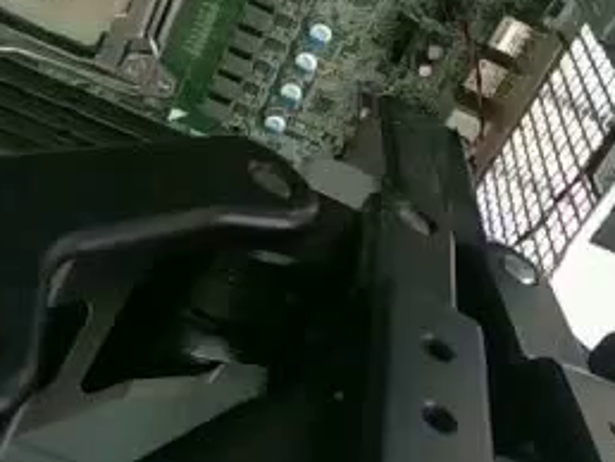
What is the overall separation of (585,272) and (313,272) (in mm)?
123

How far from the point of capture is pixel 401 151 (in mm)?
150

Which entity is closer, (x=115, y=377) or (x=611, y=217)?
(x=115, y=377)

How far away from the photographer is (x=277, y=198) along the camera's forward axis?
0.114 metres

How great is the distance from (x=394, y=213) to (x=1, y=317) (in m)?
0.060

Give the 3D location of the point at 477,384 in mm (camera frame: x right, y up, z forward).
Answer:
(17, -15, 95)

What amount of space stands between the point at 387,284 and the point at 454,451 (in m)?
0.026

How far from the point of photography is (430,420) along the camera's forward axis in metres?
0.089

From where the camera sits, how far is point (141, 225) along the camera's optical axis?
0.098 m

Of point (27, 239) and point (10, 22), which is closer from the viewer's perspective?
point (27, 239)

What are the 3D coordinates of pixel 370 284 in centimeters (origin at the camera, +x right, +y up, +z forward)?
(0.7, -0.6, 10.6)

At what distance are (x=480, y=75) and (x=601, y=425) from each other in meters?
0.257

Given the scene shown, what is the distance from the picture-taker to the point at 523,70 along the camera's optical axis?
33.1cm

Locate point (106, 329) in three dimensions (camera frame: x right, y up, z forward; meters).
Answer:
(-0.022, -0.011, 0.103)

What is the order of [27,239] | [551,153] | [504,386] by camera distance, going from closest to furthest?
[27,239]
[504,386]
[551,153]

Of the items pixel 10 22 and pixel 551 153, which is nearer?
pixel 551 153

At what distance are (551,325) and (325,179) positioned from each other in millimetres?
38

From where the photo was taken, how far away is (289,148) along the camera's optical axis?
379 millimetres

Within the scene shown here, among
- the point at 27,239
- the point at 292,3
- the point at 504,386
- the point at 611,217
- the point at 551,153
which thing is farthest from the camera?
the point at 292,3

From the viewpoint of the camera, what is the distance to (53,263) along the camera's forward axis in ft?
0.289

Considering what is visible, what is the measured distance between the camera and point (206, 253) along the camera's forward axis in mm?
108

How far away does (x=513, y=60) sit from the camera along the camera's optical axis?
334 mm

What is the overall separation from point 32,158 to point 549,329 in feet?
0.216
